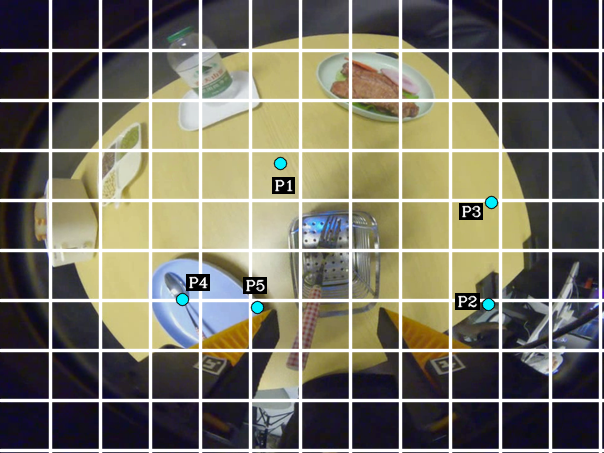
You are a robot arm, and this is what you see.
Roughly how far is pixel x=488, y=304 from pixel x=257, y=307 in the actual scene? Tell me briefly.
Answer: Estimated: 41.0 centimetres.
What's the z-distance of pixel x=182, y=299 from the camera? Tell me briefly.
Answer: Maybe 26.9 centimetres.
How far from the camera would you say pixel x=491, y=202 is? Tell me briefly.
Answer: Somewhere near 25.5 centimetres.
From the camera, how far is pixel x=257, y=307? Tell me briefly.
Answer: Depth: 24.9 centimetres.
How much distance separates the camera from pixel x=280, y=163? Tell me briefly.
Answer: Depth: 27.9 centimetres.
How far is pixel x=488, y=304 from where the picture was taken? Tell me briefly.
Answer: Around 24.1 centimetres.
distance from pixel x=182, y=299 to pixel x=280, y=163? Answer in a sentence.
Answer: That's roughly 27.8 centimetres.
